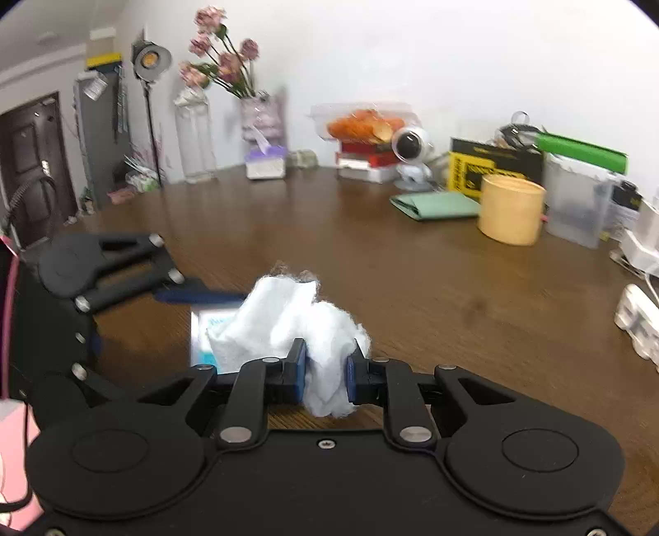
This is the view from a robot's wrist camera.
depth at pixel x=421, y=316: 25cm
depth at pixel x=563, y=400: 15cm
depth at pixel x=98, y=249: 15cm
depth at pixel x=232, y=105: 112cm
